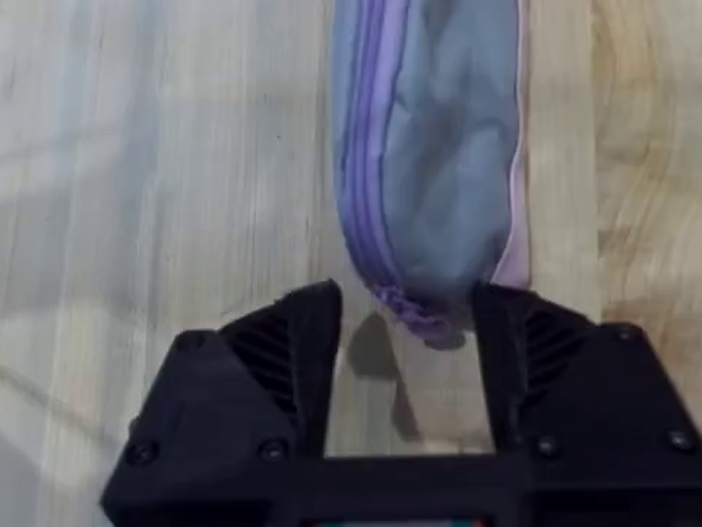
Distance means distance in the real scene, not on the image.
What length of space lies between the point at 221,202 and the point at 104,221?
0.07 meters

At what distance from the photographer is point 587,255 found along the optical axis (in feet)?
0.75

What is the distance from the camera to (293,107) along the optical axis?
28.5cm

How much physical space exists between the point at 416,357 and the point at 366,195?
0.10 metres

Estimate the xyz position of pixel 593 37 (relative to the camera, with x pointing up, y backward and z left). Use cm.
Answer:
(10.7, -24.1, -11.4)

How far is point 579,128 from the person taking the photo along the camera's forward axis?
238 millimetres

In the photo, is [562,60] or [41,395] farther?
[41,395]

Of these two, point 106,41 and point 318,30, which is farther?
point 106,41

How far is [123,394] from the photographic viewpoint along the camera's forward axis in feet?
0.95

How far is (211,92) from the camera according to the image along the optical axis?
0.990ft

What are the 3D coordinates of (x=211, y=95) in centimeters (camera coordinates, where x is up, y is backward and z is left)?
(9.2, -30.1, 7.6)

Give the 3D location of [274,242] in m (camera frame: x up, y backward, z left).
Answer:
(0.011, -0.277, 0.038)

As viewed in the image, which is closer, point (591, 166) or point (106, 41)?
point (591, 166)

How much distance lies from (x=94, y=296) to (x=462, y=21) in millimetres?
237

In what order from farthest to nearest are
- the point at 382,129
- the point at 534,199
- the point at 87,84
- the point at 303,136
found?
the point at 87,84 → the point at 303,136 → the point at 534,199 → the point at 382,129

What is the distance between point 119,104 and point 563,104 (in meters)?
0.24

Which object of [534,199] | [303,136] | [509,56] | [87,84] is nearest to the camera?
[509,56]

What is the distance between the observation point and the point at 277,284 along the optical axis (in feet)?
0.90

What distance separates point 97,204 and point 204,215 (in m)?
0.07

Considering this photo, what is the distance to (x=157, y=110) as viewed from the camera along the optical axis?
311 mm

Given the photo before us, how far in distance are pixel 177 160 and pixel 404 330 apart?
6.16 inches

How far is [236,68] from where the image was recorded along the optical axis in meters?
0.30

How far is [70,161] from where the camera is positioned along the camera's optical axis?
32.4 cm
